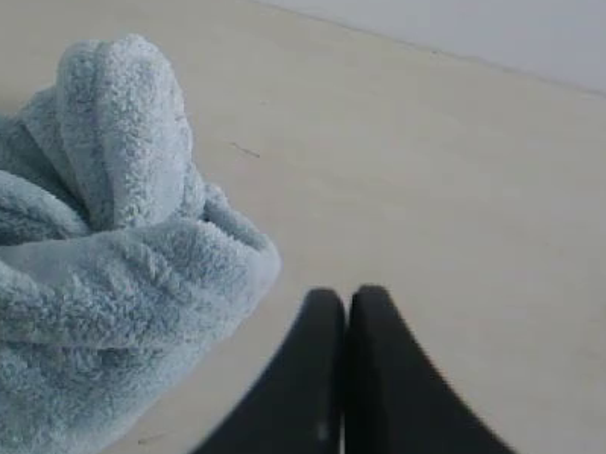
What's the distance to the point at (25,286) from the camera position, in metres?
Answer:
approx. 0.239 metres
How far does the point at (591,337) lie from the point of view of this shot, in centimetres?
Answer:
approx. 39.1 centimetres
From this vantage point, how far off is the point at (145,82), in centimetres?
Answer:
approx. 31.9 centimetres
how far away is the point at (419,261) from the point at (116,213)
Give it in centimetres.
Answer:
approx. 19.0 centimetres
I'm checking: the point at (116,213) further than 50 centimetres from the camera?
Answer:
no
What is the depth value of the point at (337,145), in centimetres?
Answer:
approx. 50.2 centimetres
